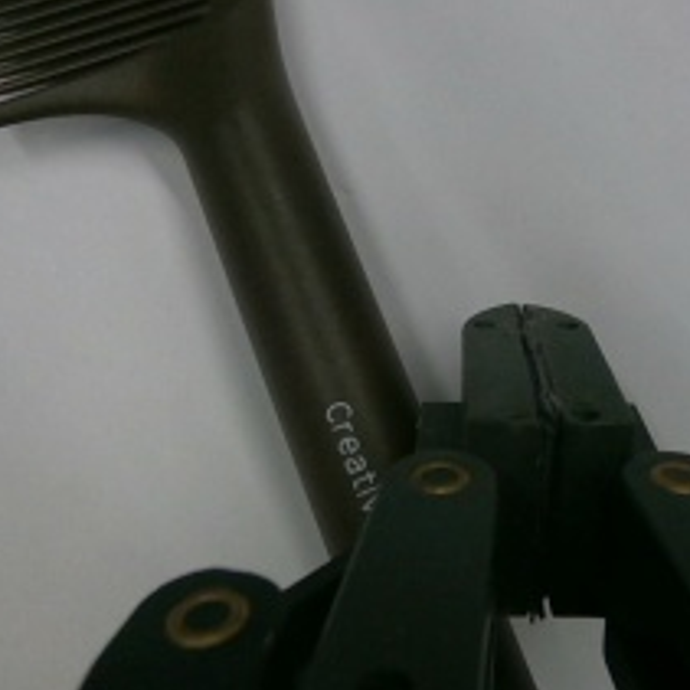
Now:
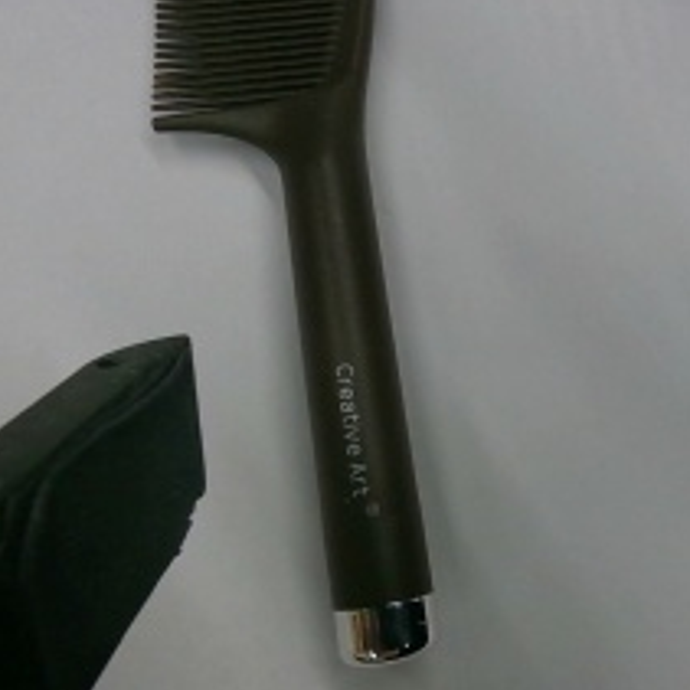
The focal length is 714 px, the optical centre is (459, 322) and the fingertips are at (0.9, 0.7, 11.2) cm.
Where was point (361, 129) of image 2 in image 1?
[281, 68]
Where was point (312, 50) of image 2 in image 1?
out of view
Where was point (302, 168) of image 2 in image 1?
[209, 134]
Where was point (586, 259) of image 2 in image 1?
[619, 243]
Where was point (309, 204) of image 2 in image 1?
[230, 181]
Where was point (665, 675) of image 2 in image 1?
out of view
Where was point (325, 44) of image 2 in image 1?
out of view
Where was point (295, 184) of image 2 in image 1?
[204, 161]
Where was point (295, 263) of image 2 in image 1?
[230, 271]
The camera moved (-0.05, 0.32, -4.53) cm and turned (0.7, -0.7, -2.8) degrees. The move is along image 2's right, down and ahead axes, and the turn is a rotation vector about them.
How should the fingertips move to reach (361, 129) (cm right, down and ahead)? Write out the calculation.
Same point in image 1: (281, 68)
Lens distortion: small
With the camera's turn undone = (281, 68) rotated by (-0.7, 0.7, 2.8) degrees = (303, 70)
Disparity in y = 70 - 129 = -59 px
Pixels from centre = 70 - 322 = -252 px
Depth = (focal length · move down - pixels from centre · move ahead) / disparity = (714 · 0.32 - (-252) · (-4.53)) / (-59) = (228.48 - 1141.56) / (-59) = -913.08 / (-59) = 15.5 cm
Right of the camera = (x - centre x) · depth / focal length = (361 - 459) · 15.5 / 714 = -2.1 cm
Down from the camera = (y - centre y) · depth / focal length = (129 - 322) · 15.5 / 714 = -4.2 cm
From the fingertips = (right, down, depth) - fingertips = (-2.1, -4.2, 15.5) - (0.9, 0.7, 11.2) = (-3.0, -4.9, 4.3) cm
Between the fingers? no
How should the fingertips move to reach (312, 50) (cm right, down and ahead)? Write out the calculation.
Same point in image 1: out of view, so can't triangulate
Depth ≈ 16.2 cm
Right of the camera = (x - centre x) · depth / focal length = (312 - 459) · 16.2 / 714 = -3.3 cm
Down from the camera = (y - centre y) · depth / focal length = (50 - 322) · 16.2 / 714 = -6.2 cm
From the fingertips = (right, down, depth) - fingertips = (-3.3, -6.2, 16.2) - (0.9, 0.7, 11.2) = (-4.2, -6.9, 5.0) cm
Between the fingers? no
